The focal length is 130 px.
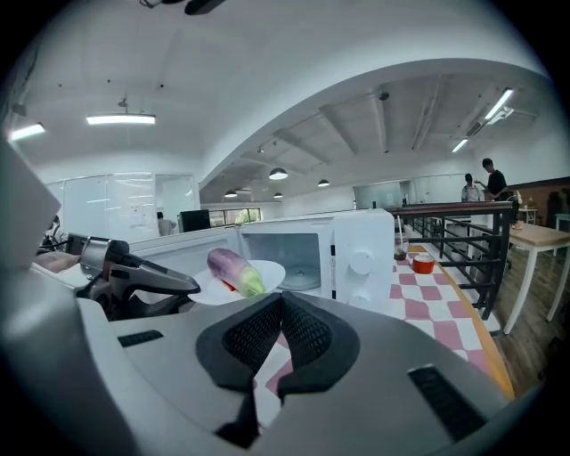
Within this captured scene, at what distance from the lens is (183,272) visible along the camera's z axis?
0.329 metres

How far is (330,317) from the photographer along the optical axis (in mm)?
66

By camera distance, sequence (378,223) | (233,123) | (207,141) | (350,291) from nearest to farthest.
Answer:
(378,223) → (350,291) → (233,123) → (207,141)

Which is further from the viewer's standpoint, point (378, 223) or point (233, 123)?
point (233, 123)

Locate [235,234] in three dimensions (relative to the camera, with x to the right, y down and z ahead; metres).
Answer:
(-0.161, 0.029, 0.449)

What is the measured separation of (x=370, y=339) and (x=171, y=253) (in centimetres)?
43.5

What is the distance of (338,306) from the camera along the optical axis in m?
0.077

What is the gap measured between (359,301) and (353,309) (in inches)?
7.12

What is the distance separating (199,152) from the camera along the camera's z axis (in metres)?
2.992

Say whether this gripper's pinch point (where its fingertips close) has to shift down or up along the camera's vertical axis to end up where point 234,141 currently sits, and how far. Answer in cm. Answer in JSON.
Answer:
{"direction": "up", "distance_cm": 143.2}

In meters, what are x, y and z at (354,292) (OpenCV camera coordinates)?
(0.128, 0.119, 0.210)

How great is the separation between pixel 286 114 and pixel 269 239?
151.1 centimetres

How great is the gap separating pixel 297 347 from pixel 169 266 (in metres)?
0.392

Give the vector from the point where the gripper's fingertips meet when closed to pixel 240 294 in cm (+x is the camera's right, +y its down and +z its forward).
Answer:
(-4.6, 3.4, 5.1)

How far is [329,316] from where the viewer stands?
0.067m

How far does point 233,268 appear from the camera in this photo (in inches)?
6.65

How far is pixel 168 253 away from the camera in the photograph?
11.85 inches

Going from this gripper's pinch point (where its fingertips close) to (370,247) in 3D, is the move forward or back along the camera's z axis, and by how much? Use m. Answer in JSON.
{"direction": "forward", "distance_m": 0.082}

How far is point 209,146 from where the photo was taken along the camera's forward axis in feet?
8.319

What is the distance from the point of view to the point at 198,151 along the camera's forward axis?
2980 millimetres

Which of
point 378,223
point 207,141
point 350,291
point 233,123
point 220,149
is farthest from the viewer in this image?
point 207,141

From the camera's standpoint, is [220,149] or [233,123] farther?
[220,149]

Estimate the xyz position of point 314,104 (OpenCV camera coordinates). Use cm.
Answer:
(34.8, -130.3, 113.0)

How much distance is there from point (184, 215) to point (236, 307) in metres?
1.928

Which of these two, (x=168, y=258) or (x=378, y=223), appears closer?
(x=378, y=223)

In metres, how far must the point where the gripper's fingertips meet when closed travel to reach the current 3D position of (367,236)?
0.167

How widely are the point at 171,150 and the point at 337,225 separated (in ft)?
13.702
